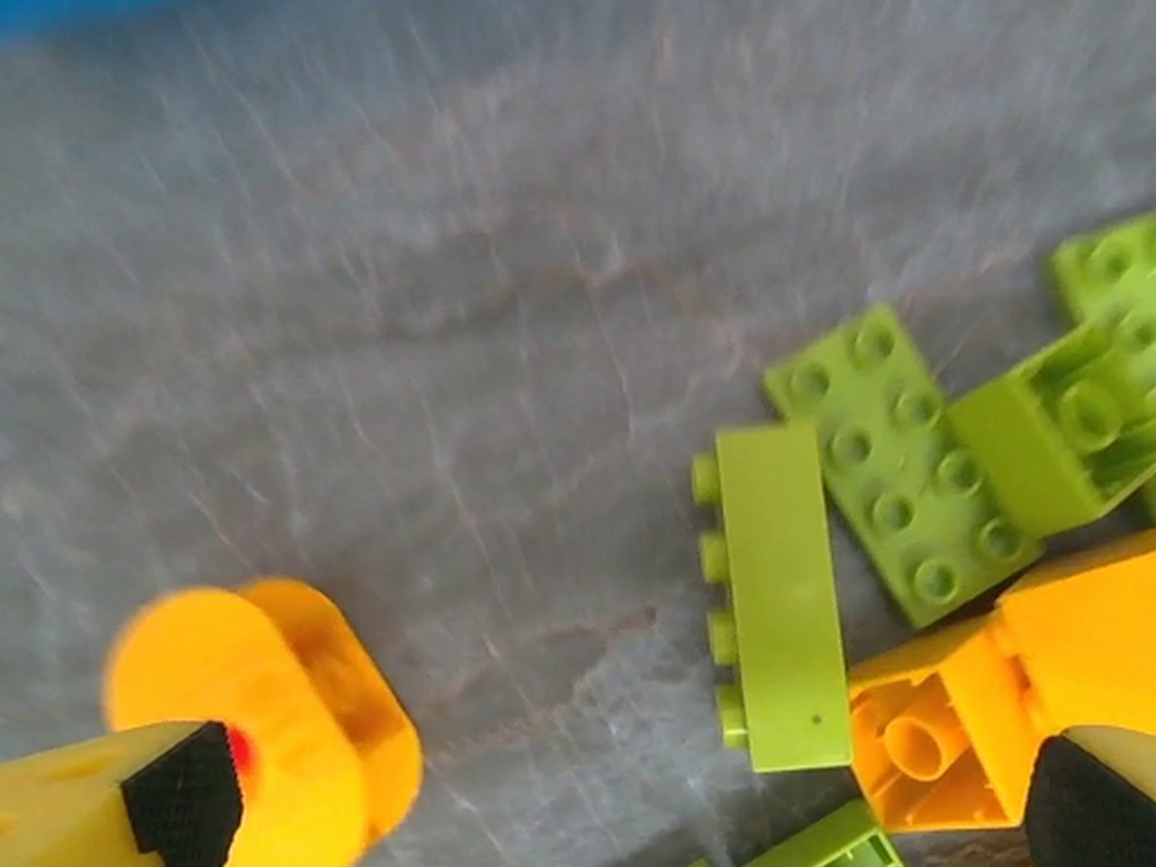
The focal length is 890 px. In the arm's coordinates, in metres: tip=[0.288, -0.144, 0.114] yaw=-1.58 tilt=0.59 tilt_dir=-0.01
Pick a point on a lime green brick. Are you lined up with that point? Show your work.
Lime green brick: at (776, 629)
Where the gripper would land: (640, 662)
Offset right in the picture ≈ 0.026 m
Offset up in the picture ≈ 0.009 m
Picture right, in the arm's axes = (cos(yaw), sin(yaw)) = (cos(-1.58), sin(-1.58)) = (-0.009, -1.000)
Picture up, in the arm's axes = (-sin(yaw), cos(yaw)) = (1.000, -0.009)
Move = offset right * picture right + offset up * picture up = 0.026 * (-0.009, -1.000) + 0.009 * (1.000, -0.009) = (0.009, -0.026) m
Target = tip + move = (0.288, -0.144) + (0.009, -0.026) = (0.297, -0.170) m
Distance to move = sqrt(0.009^2 + (-0.026)^2) = 0.028 m
Lined up (within 0.02 m)? 0.028 >= 0.02, so no
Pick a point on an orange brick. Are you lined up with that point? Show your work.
Orange brick: at (945, 739)
Where the gripper would land: (640, 662)
Offset right in the picture ≈ 0.058 m
Offset up in the picture ≈ -0.012 m
Picture right, in the arm's axes = (cos(yaw), sin(yaw)) = (cos(-1.58), sin(-1.58)) = (-0.009, -1.000)
Picture up, in the arm's axes = (-sin(yaw), cos(yaw)) = (1.000, -0.009)
Move = offset right * picture right + offset up * picture up = 0.058 * (-0.009, -1.000) + (-0.012) * (1.000, -0.009) = (-0.013, -0.058) m
Target = tip + move = (0.288, -0.144) + (-0.013, -0.058) = (0.275, -0.202) m
Distance to move = sqrt((-0.013)^2 + (-0.058)^2) = 0.059 m
Lined up (within 0.02 m)? 0.059 >= 0.02, so no
